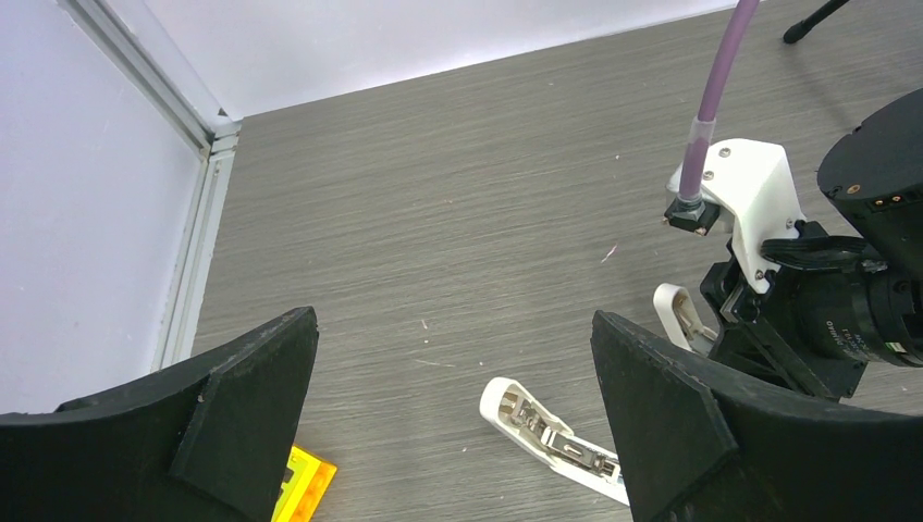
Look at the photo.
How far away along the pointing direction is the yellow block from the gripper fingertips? approx. 2.3 centimetres
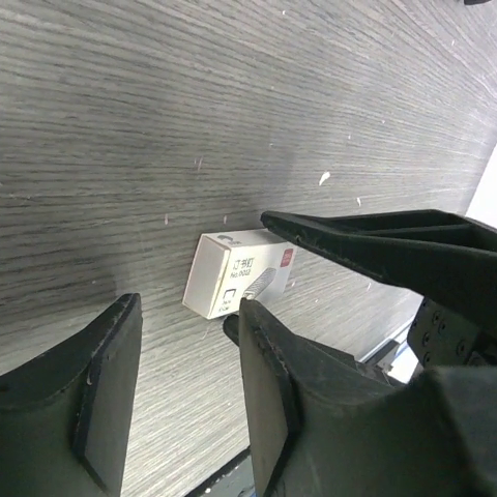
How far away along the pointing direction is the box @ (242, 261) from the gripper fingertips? approx. 2.5 centimetres
